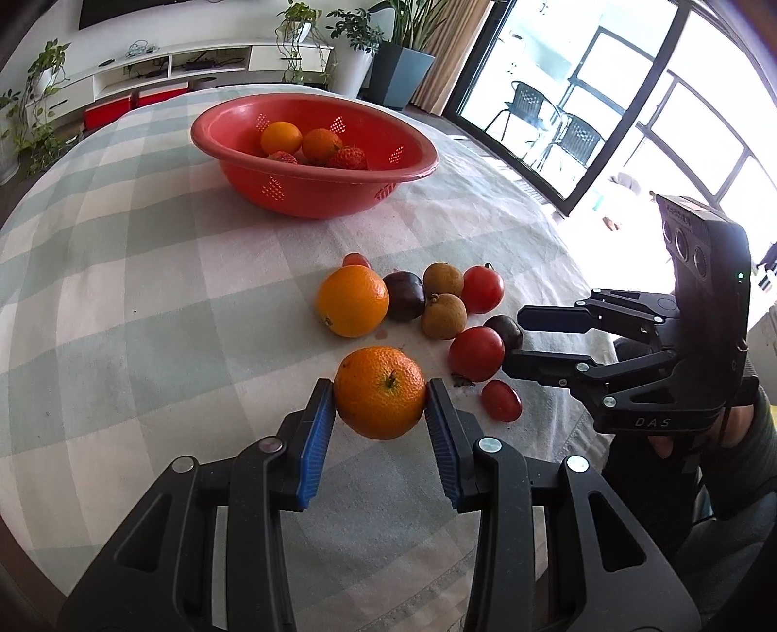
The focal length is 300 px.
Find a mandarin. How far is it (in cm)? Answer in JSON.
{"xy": [380, 391], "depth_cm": 10.6}
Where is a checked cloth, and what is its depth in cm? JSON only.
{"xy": [145, 291], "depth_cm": 13.6}
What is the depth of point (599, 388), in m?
0.12
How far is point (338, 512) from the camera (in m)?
0.11
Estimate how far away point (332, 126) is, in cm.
26.7
